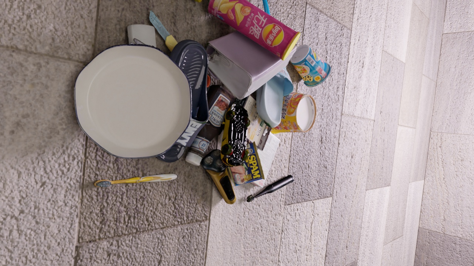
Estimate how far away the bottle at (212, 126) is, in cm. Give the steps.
Edge pixels: (224, 86), (191, 164)
True size across the line of sight ~ 20.3 cm
Apparent size = sqrt((224 - 191)**2 + (164 - 86)**2) = 85 px
Focal length ~ 340 px
Depth = focal length * true size / apparent size = 340 * 20.3 / 85 = 81.2 cm
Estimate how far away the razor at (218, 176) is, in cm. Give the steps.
Edge pixels: (209, 151), (230, 204)
True size across the line of sight ~ 14.2 cm
Apparent size = sqrt((230 - 209)**2 + (204 - 151)**2) = 57 px
Depth = focal length * true size / apparent size = 340 * 14.2 / 57 = 84.7 cm
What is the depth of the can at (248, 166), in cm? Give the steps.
Edge pixels: (247, 143), (256, 180)
True size across the line of sight ~ 9.9 cm
Apparent size = sqrt((256 - 247)**2 + (180 - 143)**2) = 38 px
Depth = focal length * true size / apparent size = 340 * 9.9 / 38 = 88.6 cm
